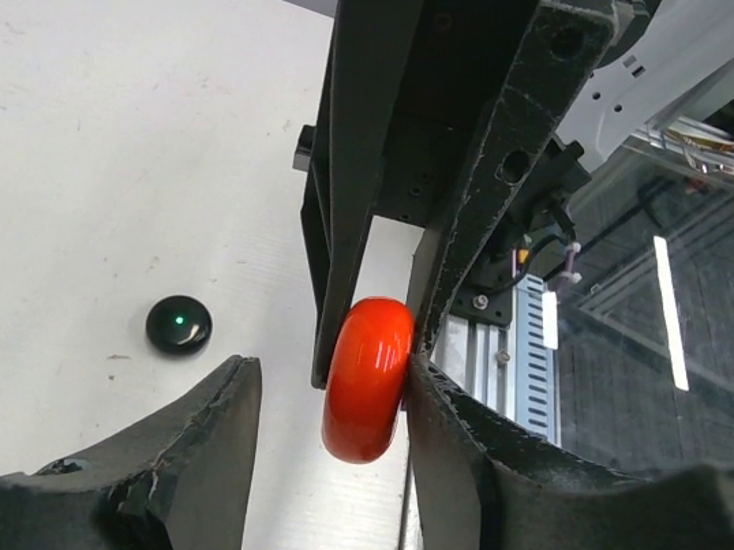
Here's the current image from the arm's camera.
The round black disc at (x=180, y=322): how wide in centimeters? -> 4.8
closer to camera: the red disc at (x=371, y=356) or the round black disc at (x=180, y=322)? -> red disc
